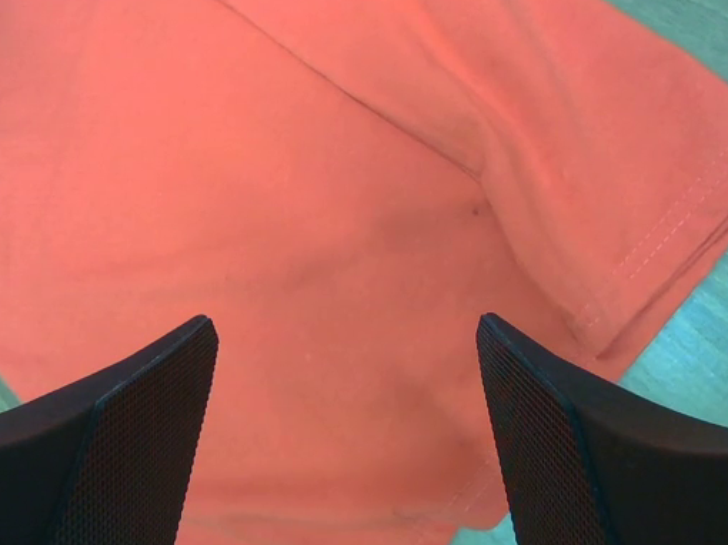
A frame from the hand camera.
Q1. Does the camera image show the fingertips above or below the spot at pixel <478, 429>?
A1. above

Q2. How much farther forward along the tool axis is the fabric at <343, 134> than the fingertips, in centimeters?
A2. around 13 centimeters

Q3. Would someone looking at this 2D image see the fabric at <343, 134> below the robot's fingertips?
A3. no

